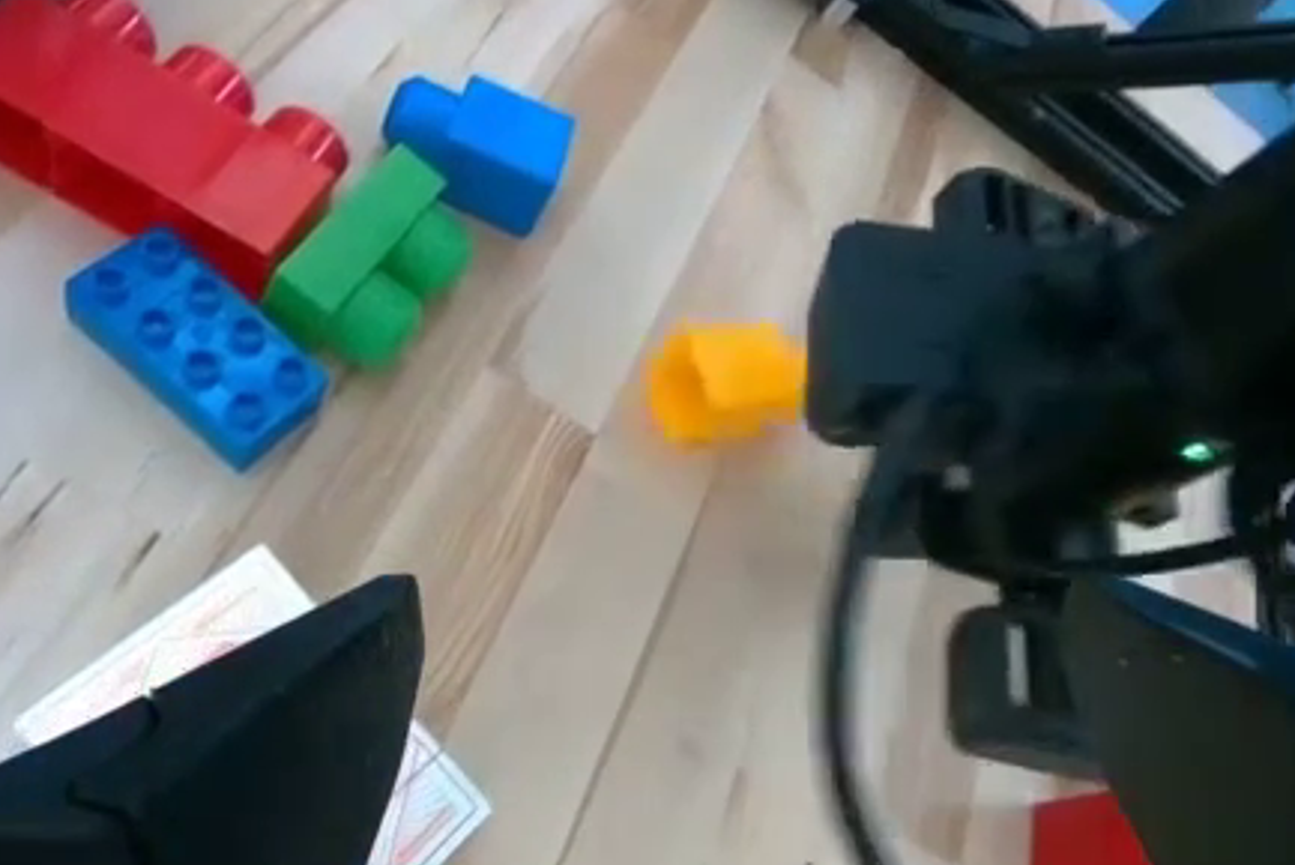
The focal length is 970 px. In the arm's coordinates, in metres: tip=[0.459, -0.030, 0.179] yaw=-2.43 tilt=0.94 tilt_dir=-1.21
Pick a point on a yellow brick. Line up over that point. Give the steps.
Yellow brick: pixel (725, 378)
Spot straight below the gripper: (423, 825)
Gap right in the picture ≈ 0.079 m
Gap up in the picture ≈ 0.146 m
Picture right, in the arm's axes = (cos(yaw), sin(yaw)) = (cos(-2.43), sin(-2.43)) = (-0.757, -0.653)
Picture up, in the arm's axes = (-sin(yaw), cos(yaw)) = (0.653, -0.757)
Move = gap right × picture right + gap up × picture up = 0.079 × (-0.757, -0.653) + 0.146 × (0.653, -0.757) = (0.036, -0.162) m
Goal = tip + move = (0.459, -0.030) + (0.036, -0.162) = (0.495, -0.192) m
Length of the move = √(0.036² + (-0.162)²) = 0.166 m
Lined up to begin with (within 0.02 m)? 0.166 ≥ 0.02, so no
